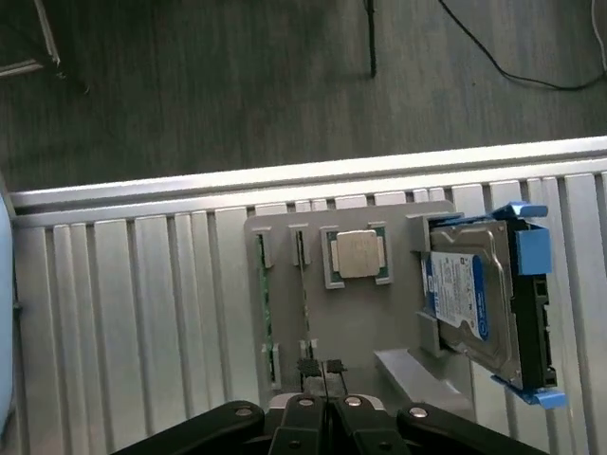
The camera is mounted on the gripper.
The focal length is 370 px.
From the look of it, the surface at (157, 76) is 1211 mm from the camera.
From the look of it, the surface at (507, 395) is 372 mm from the camera.
From the look of it, the surface at (418, 226) is 341 mm from the camera.
From the look of it, the surface at (261, 180) is 370 mm from the camera.
From the look of it, the surface at (290, 335) is 357 mm from the camera.
